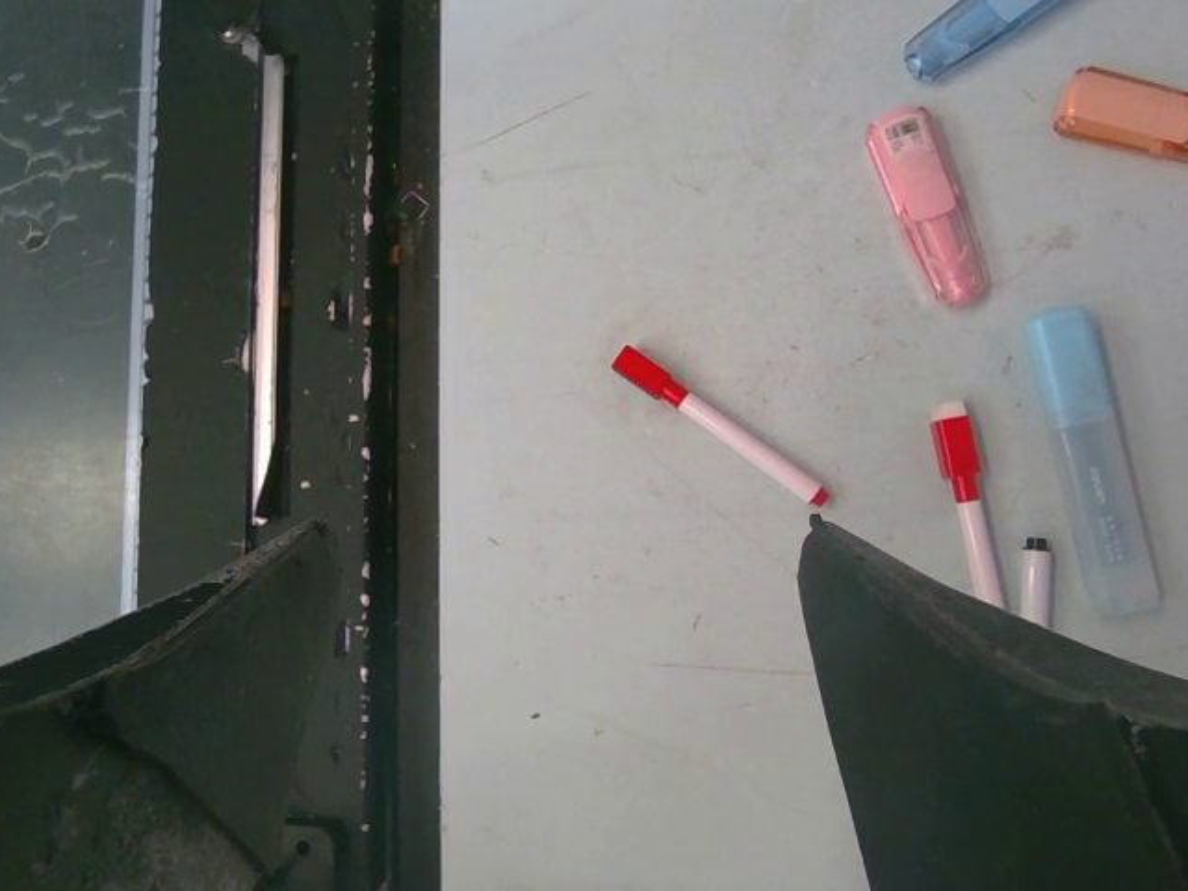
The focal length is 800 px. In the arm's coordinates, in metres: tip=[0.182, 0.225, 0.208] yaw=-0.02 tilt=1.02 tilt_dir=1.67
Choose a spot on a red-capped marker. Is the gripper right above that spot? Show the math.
Red-capped marker: at (637, 370)
Where the gripper would land: (655, 537)
Gap right in the picture ~ -0.005 m
Gap up in the picture ~ 0.071 m
Picture right, in the arm's axes = (cos(yaw), sin(yaw)) = (cos(-0.02), sin(-0.02)) = (1.000, -0.020)
Picture up, in the arm's axes = (-sin(yaw), cos(yaw)) = (0.020, 1.000)
Move = gap right * picture right + gap up * picture up = -0.005 * (1.000, -0.020) + 0.071 * (0.020, 1.000) = (-0.004, 0.071) m
Goal = tip + move = (0.182, 0.225) + (-0.004, 0.071) = (0.178, 0.296) m
Length of the move = sqrt((-0.004)**2 + 0.071**2) = 0.071 m
Lined up (within 0.02 m)? 0.071 >= 0.02, so no
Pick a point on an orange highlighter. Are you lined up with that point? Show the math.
Orange highlighter: at (1123, 112)
Where the gripper would land: (655, 537)
Gap right in the picture ~ 0.188 m
Gap up in the picture ~ 0.166 m
Picture right, in the arm's axes = (cos(yaw), sin(yaw)) = (cos(-0.02), sin(-0.02)) = (1.000, -0.020)
Picture up, in the arm's axes = (-sin(yaw), cos(yaw)) = (0.020, 1.000)
Move = gap right * picture right + gap up * picture up = 0.188 * (1.000, -0.020) + 0.166 * (0.020, 1.000) = (0.191, 0.162) m
Goal = tip + move = (0.182, 0.225) + (0.191, 0.162) = (0.373, 0.387) m
Length of the move = sqrt(0.191**2 + 0.162**2) = 0.250 m
Lined up (within 0.02 m)? 0.250 >= 0.02, so no
